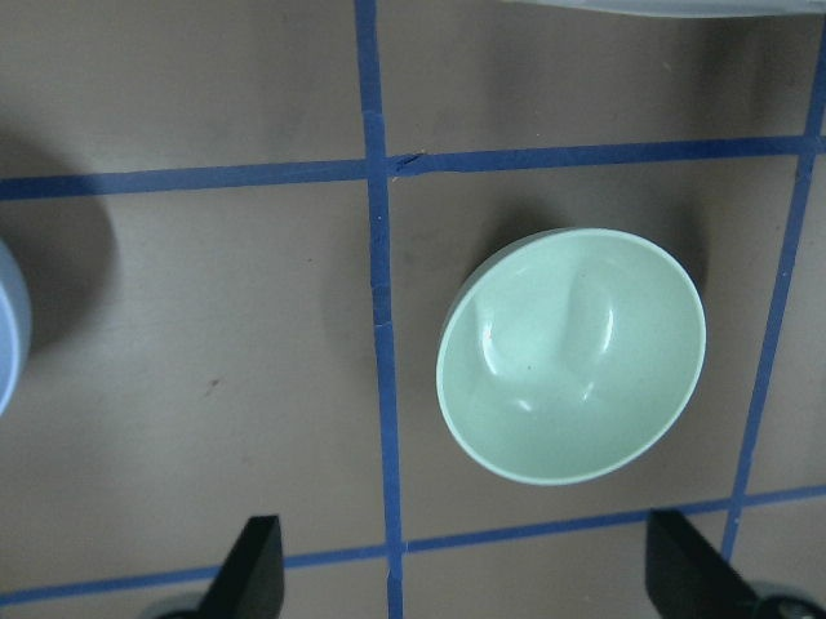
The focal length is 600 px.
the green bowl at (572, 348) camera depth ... 341 millimetres
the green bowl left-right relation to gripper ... right
